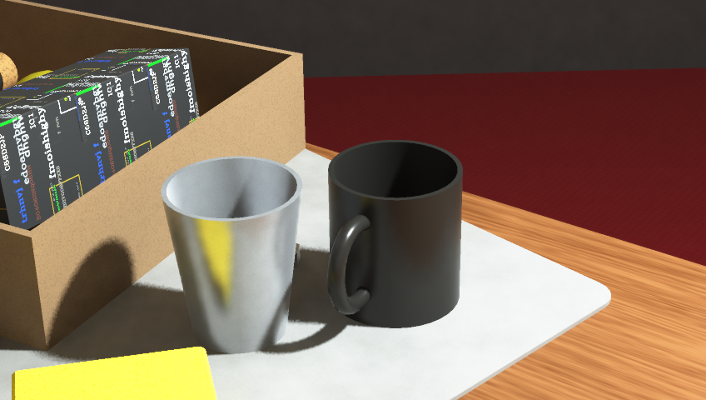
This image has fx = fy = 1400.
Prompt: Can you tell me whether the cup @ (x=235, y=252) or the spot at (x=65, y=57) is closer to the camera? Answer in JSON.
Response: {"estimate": "cup @ (x=235, y=252)"}

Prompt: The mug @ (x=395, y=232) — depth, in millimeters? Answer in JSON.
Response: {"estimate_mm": 791}

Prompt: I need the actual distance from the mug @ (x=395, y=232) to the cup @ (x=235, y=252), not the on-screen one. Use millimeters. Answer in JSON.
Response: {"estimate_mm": 94}

